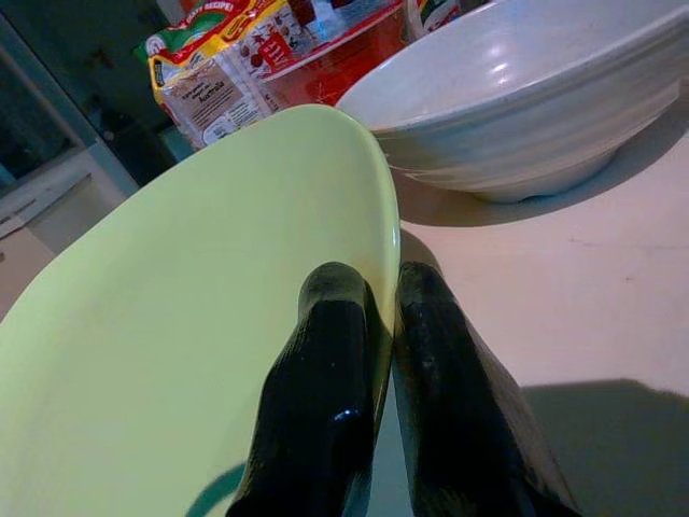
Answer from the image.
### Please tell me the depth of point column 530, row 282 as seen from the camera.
about 15.1cm

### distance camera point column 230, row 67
about 37.3cm

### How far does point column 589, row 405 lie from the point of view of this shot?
about 11.0cm

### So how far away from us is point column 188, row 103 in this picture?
about 37.4cm

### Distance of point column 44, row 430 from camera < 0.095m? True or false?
false

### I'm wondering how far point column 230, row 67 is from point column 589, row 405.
about 36.8cm

